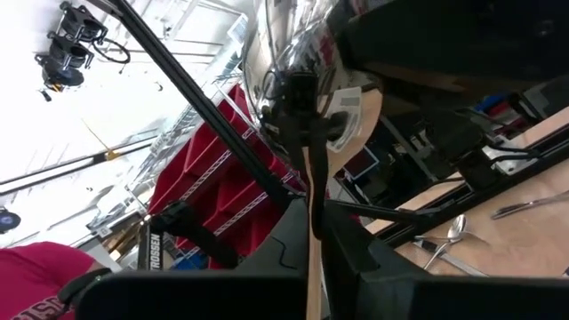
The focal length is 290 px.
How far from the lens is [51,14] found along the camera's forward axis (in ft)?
8.35

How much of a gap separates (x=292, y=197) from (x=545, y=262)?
0.44 metres

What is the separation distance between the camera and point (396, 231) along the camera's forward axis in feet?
2.11

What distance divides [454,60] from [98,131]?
15.672 ft

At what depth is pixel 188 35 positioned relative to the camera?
3831 millimetres

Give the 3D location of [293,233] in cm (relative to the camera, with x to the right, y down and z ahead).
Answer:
(0.3, 1.9, 7.6)

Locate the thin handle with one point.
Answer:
[315, 267]

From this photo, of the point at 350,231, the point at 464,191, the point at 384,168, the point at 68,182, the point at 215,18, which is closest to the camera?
the point at 350,231

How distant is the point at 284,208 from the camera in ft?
2.19

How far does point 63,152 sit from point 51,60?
1547mm

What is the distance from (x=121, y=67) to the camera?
346.7 centimetres

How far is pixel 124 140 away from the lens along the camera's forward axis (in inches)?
179.19

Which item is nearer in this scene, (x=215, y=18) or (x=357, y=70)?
(x=357, y=70)

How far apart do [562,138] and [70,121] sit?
4.45 meters

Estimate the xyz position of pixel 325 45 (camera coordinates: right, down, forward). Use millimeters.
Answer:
(13, -35, 87)

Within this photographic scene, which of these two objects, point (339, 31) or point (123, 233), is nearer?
point (339, 31)

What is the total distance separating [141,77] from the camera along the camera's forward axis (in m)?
3.84

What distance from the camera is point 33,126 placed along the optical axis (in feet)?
10.77
